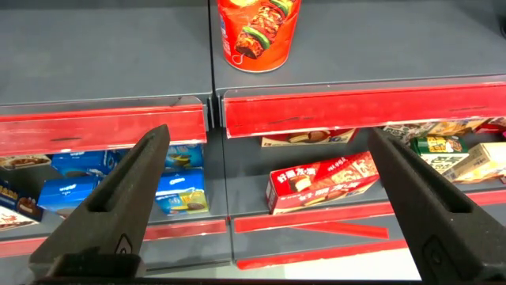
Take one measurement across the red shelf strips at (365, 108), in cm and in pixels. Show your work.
Physical size: about 3.8 cm
Edge pixels: (364, 90), (366, 126)
Apparent size = sqrt((366 - 364)^2 + (126 - 90)^2) = 36 px
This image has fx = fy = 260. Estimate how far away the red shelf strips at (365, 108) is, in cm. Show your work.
Depth = focal length * physical size / apparent size = 260 * 3.8 / 36 = 27.4 cm
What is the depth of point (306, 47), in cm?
27.7
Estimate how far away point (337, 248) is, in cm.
91.3
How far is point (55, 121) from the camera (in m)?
0.228
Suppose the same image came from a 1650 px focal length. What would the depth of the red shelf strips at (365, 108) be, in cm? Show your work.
Depth = focal length * physical size / apparent size = 1650 * 3.8 / 36 = 174.2 cm
